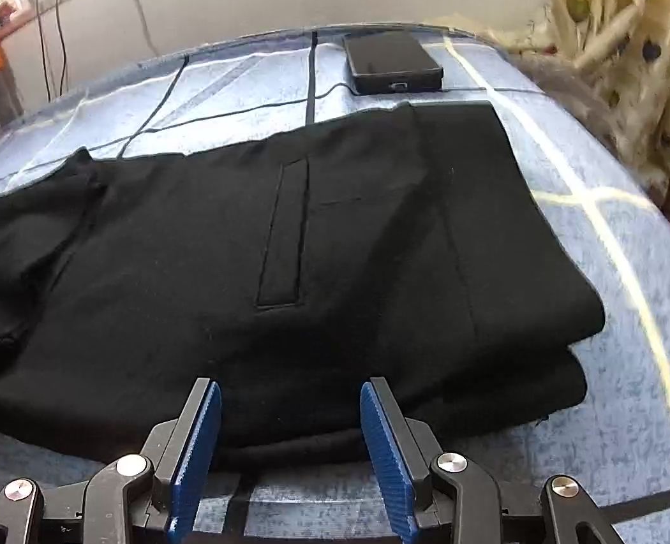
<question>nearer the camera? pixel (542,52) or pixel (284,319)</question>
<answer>Pixel (284,319) is nearer.</answer>
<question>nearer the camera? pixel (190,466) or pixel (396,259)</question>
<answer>Pixel (190,466) is nearer.</answer>
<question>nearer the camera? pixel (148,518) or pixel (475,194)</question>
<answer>Pixel (148,518) is nearer.</answer>
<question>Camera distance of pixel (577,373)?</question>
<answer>Somewhere near 4.1 inches.</answer>
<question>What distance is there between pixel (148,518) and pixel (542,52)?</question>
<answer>They're about 27.9 inches apart.</answer>
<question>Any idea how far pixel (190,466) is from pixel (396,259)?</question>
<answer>Roughly 3.9 inches in a straight line.</answer>
